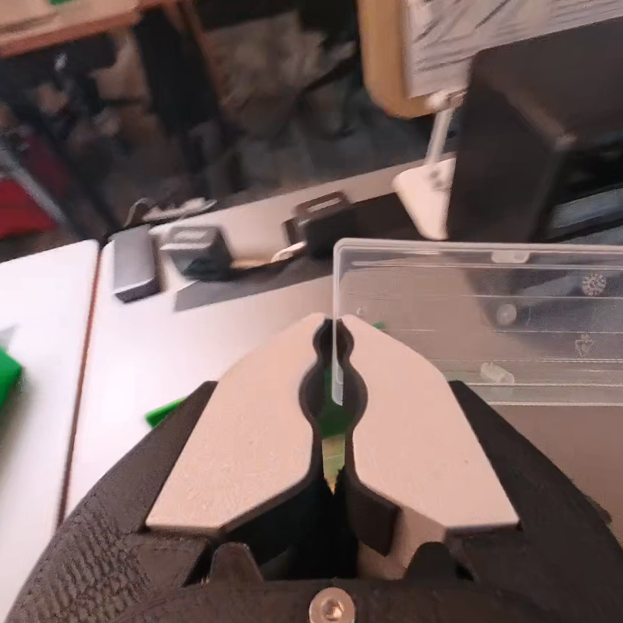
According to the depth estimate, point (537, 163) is 29 cm from the camera.
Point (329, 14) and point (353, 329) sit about 206 cm from each other.
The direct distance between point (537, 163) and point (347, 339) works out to 26 cm.
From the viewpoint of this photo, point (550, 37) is 35 cm away.
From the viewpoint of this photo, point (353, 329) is 11 cm away.
